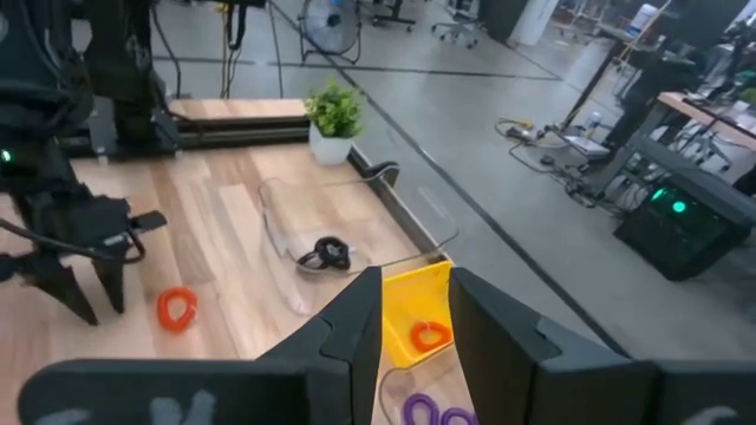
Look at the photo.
Q1. Would shifting the red keychain @ (431, 326) a little to the right in the picture bring it closer to the red-orange spring keychain @ (174, 325) there?
A1. no

Q2. If a printed copy of the photo were rotated by 180 degrees once, where would the red-orange spring keychain @ (174, 325) be, left or right?
A2. right

